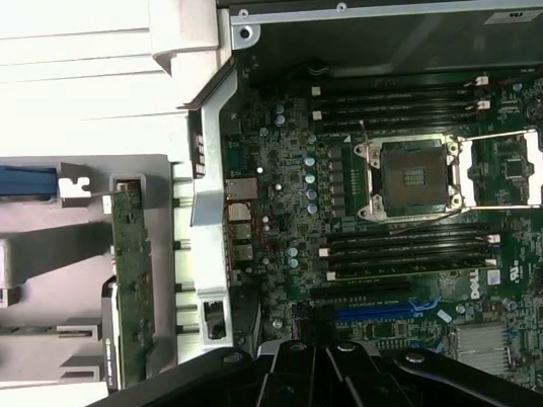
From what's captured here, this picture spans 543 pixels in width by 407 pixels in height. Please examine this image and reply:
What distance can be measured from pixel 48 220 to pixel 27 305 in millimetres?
81

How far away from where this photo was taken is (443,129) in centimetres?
34.2

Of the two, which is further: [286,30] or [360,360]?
[286,30]

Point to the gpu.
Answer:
[132, 287]

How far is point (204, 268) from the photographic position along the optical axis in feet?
0.670

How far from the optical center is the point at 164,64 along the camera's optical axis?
218 millimetres

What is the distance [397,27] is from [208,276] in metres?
0.178

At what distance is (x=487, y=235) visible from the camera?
13.18 inches

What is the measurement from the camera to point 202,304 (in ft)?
0.675

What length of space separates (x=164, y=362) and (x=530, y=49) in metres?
0.399

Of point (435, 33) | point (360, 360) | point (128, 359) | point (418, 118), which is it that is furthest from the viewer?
point (418, 118)

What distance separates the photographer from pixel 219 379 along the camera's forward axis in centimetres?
9.6

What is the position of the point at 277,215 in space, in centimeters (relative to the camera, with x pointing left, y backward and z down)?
(-0.5, -35.0, 1.0)

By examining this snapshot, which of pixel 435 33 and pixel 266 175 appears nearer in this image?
pixel 435 33

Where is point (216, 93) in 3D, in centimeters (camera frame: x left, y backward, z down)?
(3.0, -21.6, -5.9)

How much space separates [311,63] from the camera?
305 mm

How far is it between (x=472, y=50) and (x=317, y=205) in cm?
17.1

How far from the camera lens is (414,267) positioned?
0.340m
